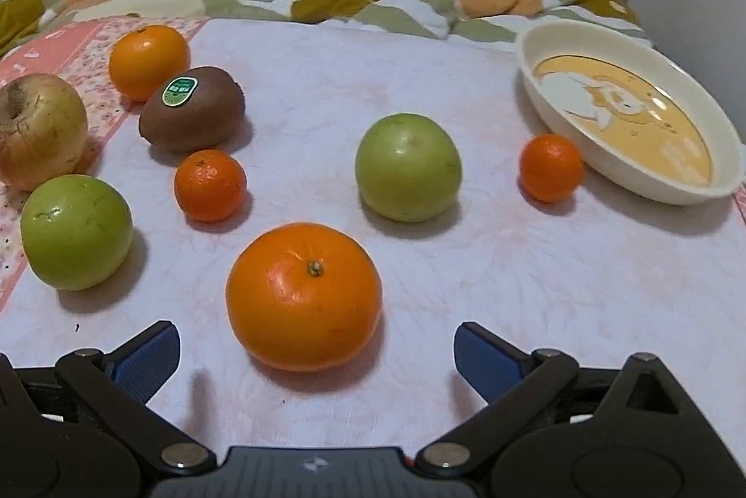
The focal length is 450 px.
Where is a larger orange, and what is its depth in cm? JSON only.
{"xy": [302, 293], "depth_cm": 15.1}
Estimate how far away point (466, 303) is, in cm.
19.2
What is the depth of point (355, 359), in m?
0.178
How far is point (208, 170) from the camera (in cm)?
20.7
